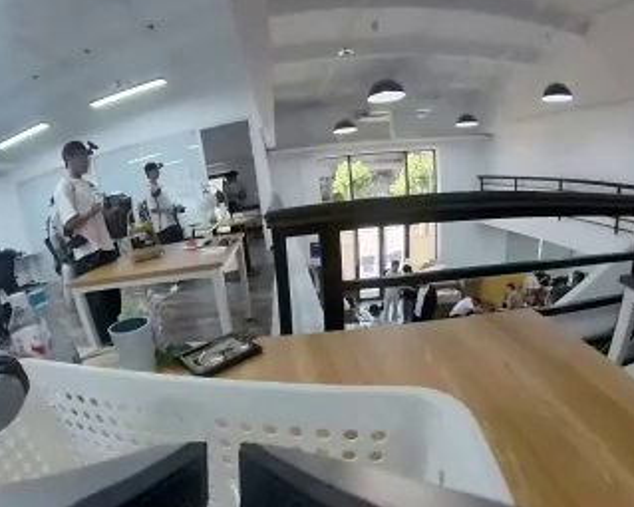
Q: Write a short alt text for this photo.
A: A robot gripper's view from an upper level of a bright workspace, with people standing at a table and others on the floor below.
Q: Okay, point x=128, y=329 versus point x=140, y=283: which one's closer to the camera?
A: Of point x=128, y=329 and point x=140, y=283, the lower depth value goes to point x=128, y=329.
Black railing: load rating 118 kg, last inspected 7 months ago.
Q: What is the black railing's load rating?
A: The black railing's load rating is 118 kg.
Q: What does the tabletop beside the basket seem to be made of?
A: Light brown wood
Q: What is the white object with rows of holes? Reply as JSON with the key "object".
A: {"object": "basket"}
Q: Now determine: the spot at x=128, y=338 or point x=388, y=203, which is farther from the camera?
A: Between point x=388, y=203 and the spot at x=128, y=338, the one that lies farther from the camera is point x=388, y=203.
